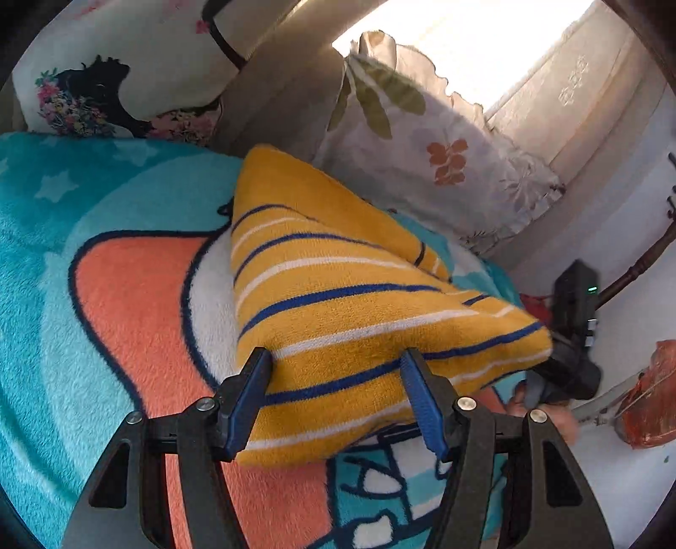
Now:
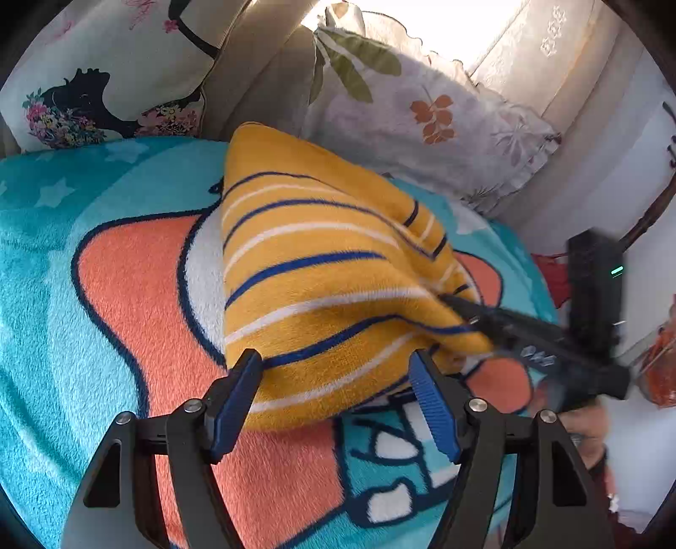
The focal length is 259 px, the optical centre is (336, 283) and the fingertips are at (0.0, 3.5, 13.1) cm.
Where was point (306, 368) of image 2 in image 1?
[312, 407]
